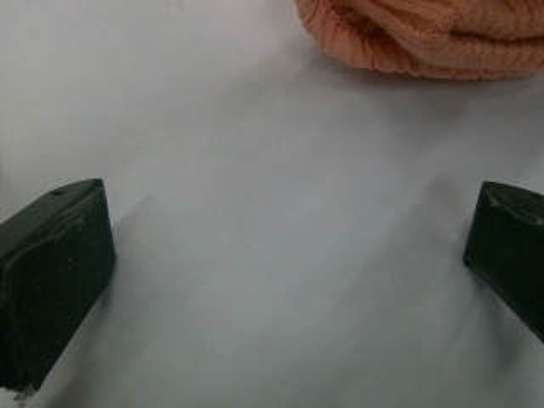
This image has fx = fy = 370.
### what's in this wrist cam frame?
Two dark gripper fingers are open over a plain whitish surface, with a folded orange-pink knit fabric item at the top right edge.

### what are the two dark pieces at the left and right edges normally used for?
They're gripper fingers, used to grasp and hold objects.

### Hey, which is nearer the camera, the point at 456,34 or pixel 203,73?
the point at 456,34

